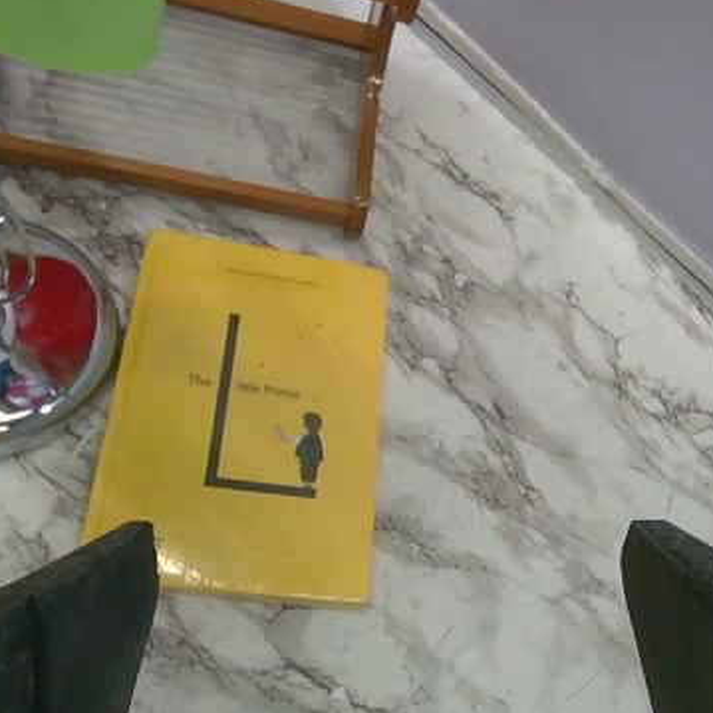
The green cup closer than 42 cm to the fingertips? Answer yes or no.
yes

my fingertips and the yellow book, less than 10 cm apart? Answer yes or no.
no

